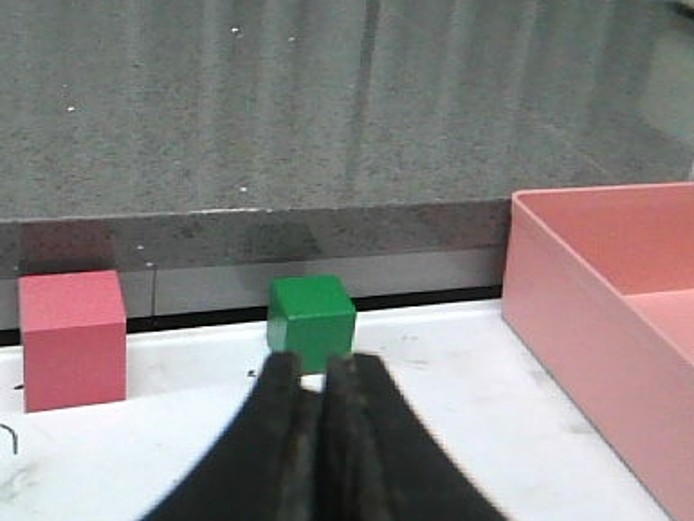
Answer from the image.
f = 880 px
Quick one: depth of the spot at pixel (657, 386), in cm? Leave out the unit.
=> 51.5
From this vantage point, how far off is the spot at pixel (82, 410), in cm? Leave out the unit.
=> 55.0
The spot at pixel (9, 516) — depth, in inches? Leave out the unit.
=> 18.7
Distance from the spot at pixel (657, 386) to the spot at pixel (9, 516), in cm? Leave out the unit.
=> 36.3
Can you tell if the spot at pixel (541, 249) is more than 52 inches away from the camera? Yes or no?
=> no
